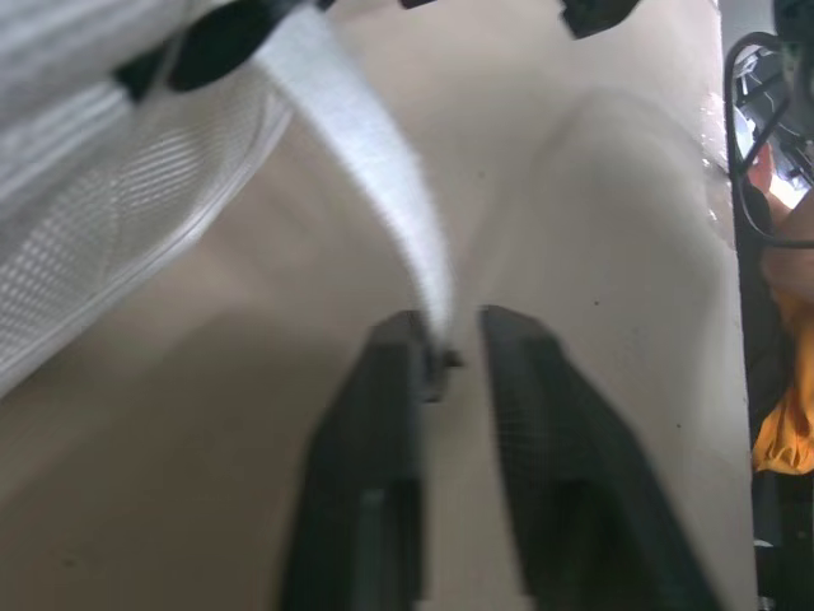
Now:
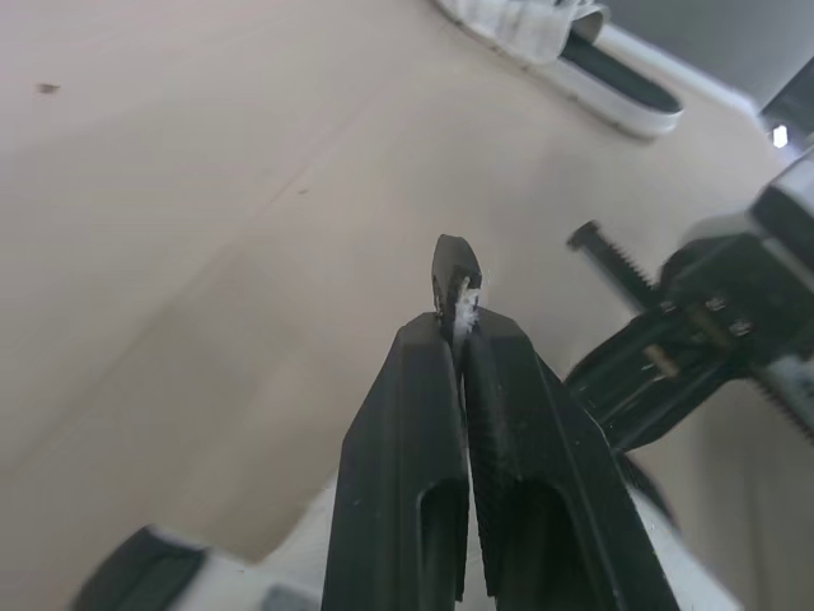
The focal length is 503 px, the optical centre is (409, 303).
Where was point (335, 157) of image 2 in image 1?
out of view
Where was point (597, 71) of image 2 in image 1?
out of view
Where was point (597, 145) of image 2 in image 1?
out of view
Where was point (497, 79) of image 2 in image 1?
out of view
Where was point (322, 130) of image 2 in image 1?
out of view
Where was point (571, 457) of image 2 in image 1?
on the gripper
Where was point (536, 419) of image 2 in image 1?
on the gripper
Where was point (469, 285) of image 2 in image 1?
moved
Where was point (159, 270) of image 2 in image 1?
out of view
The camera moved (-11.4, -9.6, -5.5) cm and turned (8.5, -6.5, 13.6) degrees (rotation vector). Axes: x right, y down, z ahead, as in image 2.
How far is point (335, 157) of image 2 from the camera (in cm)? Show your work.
Same point in image 1: out of view, so can't triangulate
Depth by eye ≈ 26.5 cm
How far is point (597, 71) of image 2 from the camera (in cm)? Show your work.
Same point in image 1: out of view, so can't triangulate
Depth by eye ≈ 41.5 cm
